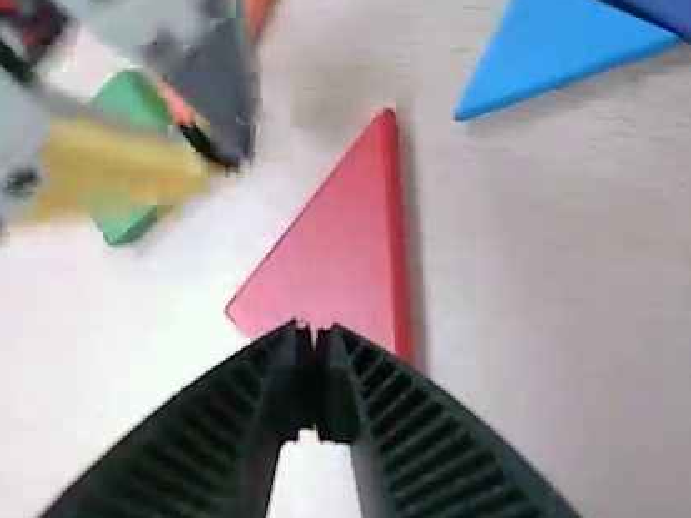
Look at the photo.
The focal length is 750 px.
quick check: the spot at (207, 282) or the spot at (377, 348) closer to cam?
Answer: spot at (377, 348)
Which would the camera see as farther away: the spot at (621, 239) or the spot at (190, 345)?
Answer: spot at (190, 345)
Could you check which is nearer to the camera, the spot at (465, 12) or the spot at (277, 287)?
Answer: spot at (465, 12)
